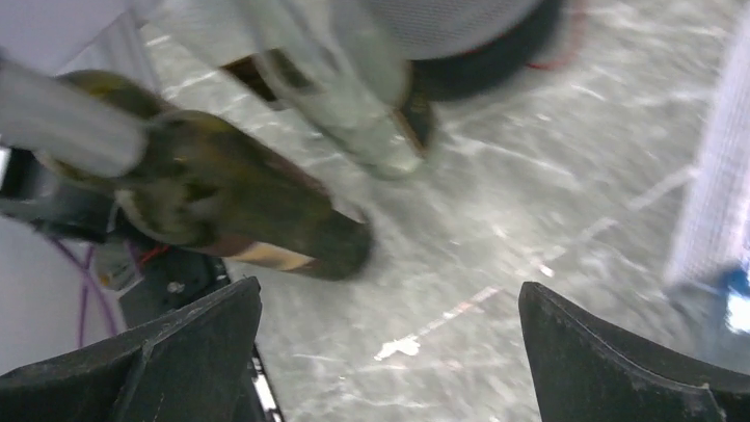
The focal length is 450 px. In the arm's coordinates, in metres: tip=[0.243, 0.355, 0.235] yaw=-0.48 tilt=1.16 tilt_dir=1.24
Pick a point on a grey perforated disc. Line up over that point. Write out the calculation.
Grey perforated disc: at (440, 20)
Spot straight below the gripper: (489, 327)
Gap right in the image ≈ -0.015 m
Gap up in the image ≈ 0.228 m
Image right, in the arm's axes = (cos(yaw), sin(yaw)) = (cos(-0.48), sin(-0.48)) = (0.887, -0.462)
Image up, in the arm's axes = (-sin(yaw), cos(yaw)) = (0.462, 0.887)
Move = gap right * image right + gap up * image up = -0.015 * (0.887, -0.462) + 0.228 * (0.462, 0.887) = (0.092, 0.209) m
Target = tip + move = (0.243, 0.355) + (0.092, 0.209) = (0.335, 0.564) m
Distance to move = sqrt(0.092^2 + 0.209^2) = 0.228 m
Lined up before the move (within 0.02 m)? 0.228 >= 0.02, so no
